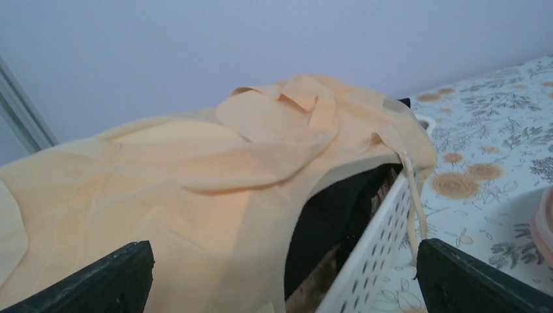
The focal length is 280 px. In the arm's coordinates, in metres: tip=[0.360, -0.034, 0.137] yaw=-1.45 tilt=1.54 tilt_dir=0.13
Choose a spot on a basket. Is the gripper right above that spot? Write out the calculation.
Basket: at (350, 296)
Spot straight below the gripper: below the image
Error right in the image: about 0.022 m
Error up in the image: about 0.032 m
Image right, in the arm's axes = (cos(yaw), sin(yaw)) = (cos(-1.45), sin(-1.45)) = (0.121, -0.993)
Image up, in the arm's axes = (-sin(yaw), cos(yaw)) = (0.993, 0.121)
Move = error right * image right + error up * image up = 0.022 * (0.121, -0.993) + 0.032 * (0.993, 0.121) = (0.034, -0.018) m
Goal = tip + move = (0.360, -0.034) + (0.034, -0.018) = (0.394, -0.052) m
Length of the move = sqrt(0.034^2 + (-0.018)^2) = 0.038 m
Lined up (within 0.02 m)? 0.038 >= 0.02, so no
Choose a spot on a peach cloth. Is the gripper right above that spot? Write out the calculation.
Peach cloth: at (196, 182)
Spot straight below the gripper: below the image
Error right in the image: about -0.046 m
Error up in the image: about 0.055 m
Image right, in the arm's axes = (cos(yaw), sin(yaw)) = (cos(-1.45), sin(-1.45)) = (0.121, -0.993)
Image up, in the arm's axes = (-sin(yaw), cos(yaw)) = (0.993, 0.121)
Move = error right * image right + error up * image up = -0.046 * (0.121, -0.993) + 0.055 * (0.993, 0.121) = (0.049, 0.052) m
Goal = tip + move = (0.360, -0.034) + (0.049, 0.052) = (0.409, 0.018) m
Length of the move = sqrt(0.049^2 + 0.052^2) = 0.071 m
Lined up (within 0.02 m)? 0.071 >= 0.02, so no
